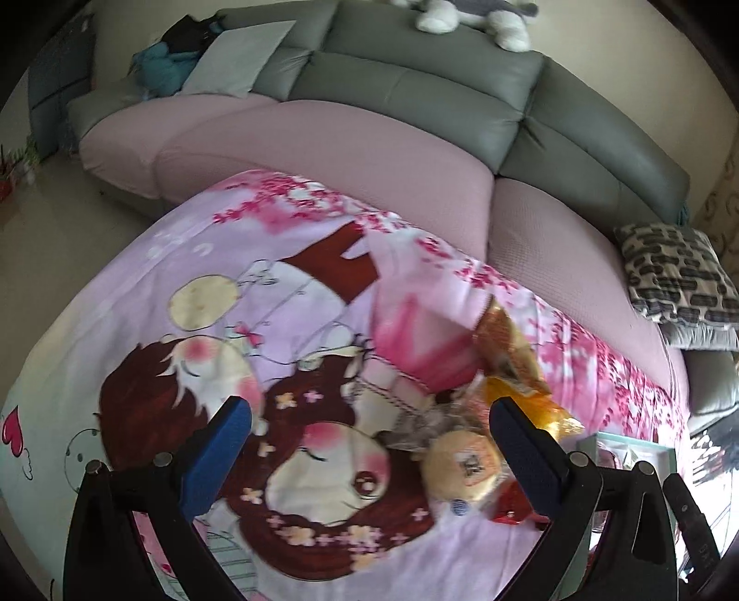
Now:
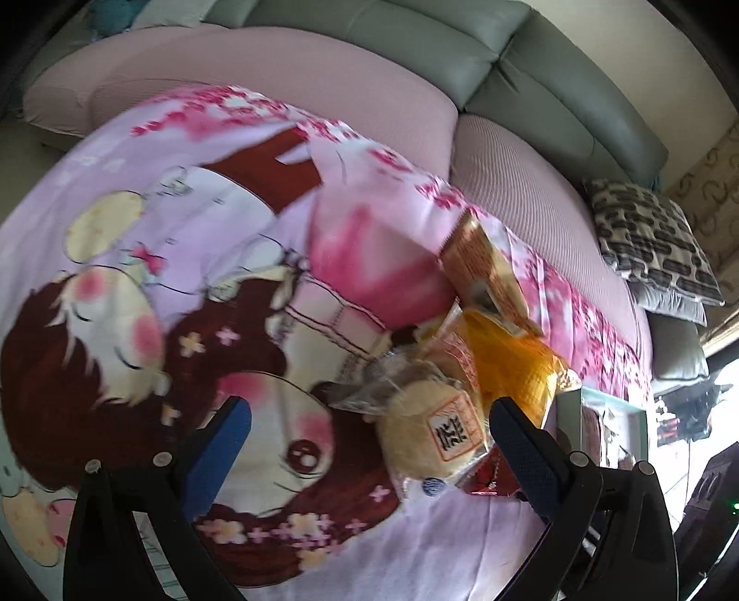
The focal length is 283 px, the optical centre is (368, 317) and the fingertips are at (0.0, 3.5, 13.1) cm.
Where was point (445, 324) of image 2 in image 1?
[471, 389]
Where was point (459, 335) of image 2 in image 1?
[481, 396]
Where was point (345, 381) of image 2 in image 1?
[399, 430]
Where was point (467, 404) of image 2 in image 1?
[485, 445]
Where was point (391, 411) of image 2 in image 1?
[429, 450]
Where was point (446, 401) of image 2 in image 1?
[469, 442]
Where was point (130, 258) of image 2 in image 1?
[234, 333]
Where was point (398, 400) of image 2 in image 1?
[435, 442]
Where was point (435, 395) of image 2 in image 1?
[461, 439]
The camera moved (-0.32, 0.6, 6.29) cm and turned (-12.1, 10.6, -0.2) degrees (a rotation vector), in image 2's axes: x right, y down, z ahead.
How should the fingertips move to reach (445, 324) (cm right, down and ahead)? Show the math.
In image 1: (471, 389)
Lens distortion: too large to triangulate
Estimated depth ≈ 15.1 cm
Right of the camera = (x - centre x) · depth / focal length = (445 - 368) · 15.1 / 283 = 4.1 cm
Down from the camera = (y - centre y) · depth / focal length = (324 - 317) · 15.1 / 283 = 0.4 cm
From the fingertips = (right, down, depth) - fingertips = (4.1, 0.4, 15.1) - (0.0, 3.5, 13.1) = (4.1, -3.1, 2.0) cm
Between the fingers? no
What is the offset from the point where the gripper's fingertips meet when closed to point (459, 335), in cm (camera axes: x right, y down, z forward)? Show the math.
In image 1: (481, 396)
Lens distortion: too large to triangulate
Estimated depth ≈ 14.8 cm
Right of the camera ≈ 5.0 cm
Down from the camera ≈ 1.0 cm
From the fingertips = (right, down, depth) - fingertips = (5.0, 1.0, 14.8) - (0.0, 3.5, 13.1) = (5.0, -2.5, 1.7) cm
Between the fingers? no
